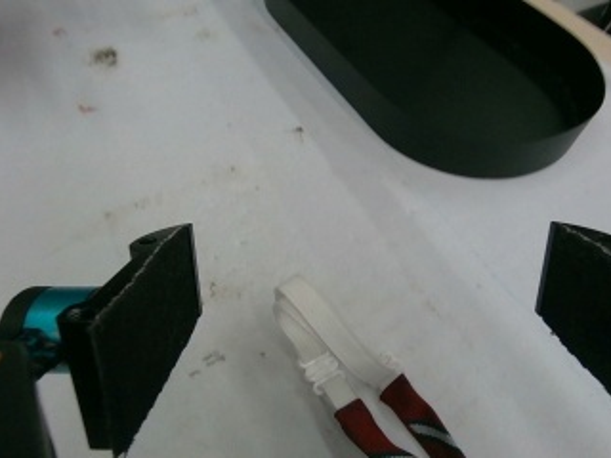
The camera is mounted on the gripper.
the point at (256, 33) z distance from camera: 0.320 meters
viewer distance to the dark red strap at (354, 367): 0.157 meters
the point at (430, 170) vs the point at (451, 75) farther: The point at (451, 75)
